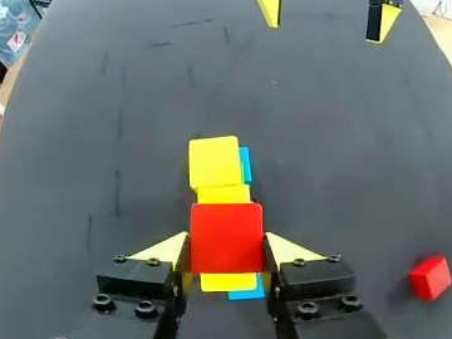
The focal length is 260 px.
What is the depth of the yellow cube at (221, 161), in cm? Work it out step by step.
Physical span ≈ 3.1 cm
Endpoints: (189, 165), (240, 159)
Apparent span = √((240 − 189)² + (165 − 159)²) = 51 px
Distance from the camera = focal length × physical span ÷ apparent span = 260 × 3.1 ÷ 51 = 15.8 cm
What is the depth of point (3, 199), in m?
0.243
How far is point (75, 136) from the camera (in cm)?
27.2
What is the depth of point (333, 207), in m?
0.224
